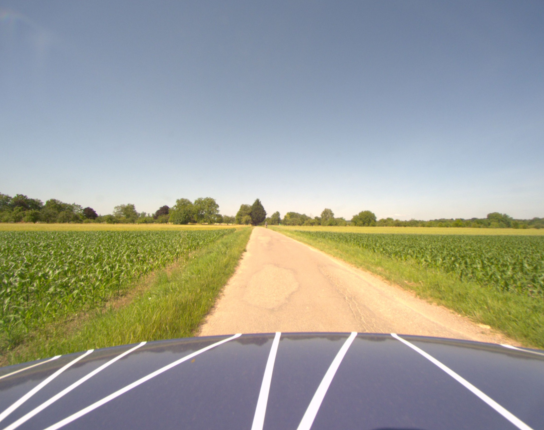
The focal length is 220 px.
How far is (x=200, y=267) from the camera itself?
21.5ft

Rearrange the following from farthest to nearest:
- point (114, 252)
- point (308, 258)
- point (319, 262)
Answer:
point (114, 252), point (308, 258), point (319, 262)

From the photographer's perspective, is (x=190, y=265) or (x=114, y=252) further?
(x=114, y=252)

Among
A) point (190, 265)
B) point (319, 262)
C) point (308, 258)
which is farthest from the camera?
point (308, 258)

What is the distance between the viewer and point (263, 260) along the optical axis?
8.85m

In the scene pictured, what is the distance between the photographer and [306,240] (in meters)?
16.2

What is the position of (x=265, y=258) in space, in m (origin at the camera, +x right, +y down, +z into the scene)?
(-0.24, 1.85, 9.36)

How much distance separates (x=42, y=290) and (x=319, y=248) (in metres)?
10.3

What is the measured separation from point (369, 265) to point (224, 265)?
15.1 feet

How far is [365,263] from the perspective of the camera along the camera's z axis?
7.43 m

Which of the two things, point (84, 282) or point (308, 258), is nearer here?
point (84, 282)

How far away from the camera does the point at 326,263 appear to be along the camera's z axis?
8.55 metres

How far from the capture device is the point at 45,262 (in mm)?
8099

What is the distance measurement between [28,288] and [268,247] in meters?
9.39

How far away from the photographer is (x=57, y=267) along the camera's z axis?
768cm

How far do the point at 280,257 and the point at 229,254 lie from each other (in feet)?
7.28

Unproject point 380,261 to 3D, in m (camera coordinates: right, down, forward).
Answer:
(3.40, 1.46, 6.84)

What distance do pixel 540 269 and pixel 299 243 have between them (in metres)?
11.3

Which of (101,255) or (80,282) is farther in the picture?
(101,255)

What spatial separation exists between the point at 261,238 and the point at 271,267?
482 inches

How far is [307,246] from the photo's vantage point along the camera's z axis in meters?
14.0

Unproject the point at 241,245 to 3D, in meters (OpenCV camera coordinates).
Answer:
(-1.69, 1.72, 12.60)

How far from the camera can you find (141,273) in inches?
247
